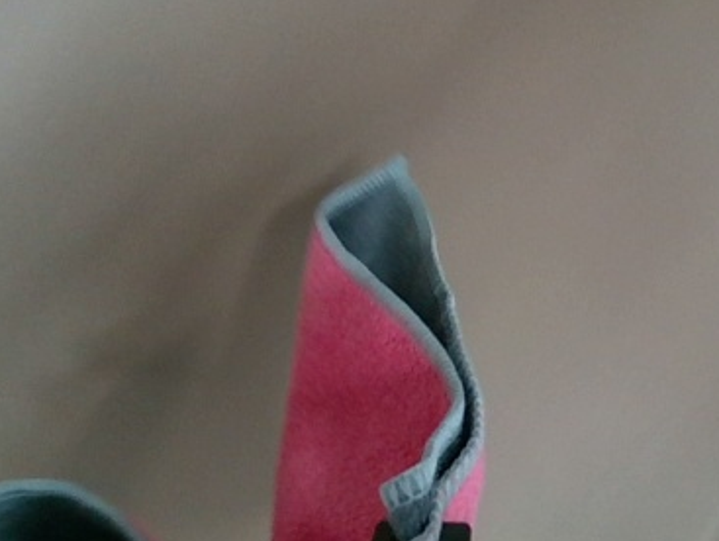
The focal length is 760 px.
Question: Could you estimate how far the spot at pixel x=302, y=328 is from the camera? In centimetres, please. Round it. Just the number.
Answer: 19

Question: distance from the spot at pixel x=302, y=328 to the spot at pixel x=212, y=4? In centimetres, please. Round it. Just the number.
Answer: 23

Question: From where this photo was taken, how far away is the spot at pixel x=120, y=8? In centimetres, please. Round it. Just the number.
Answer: 35

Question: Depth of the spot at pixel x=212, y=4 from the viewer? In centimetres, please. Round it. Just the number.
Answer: 37

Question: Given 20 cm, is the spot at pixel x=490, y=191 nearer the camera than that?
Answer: No.

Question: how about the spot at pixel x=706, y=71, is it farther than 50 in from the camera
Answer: No.

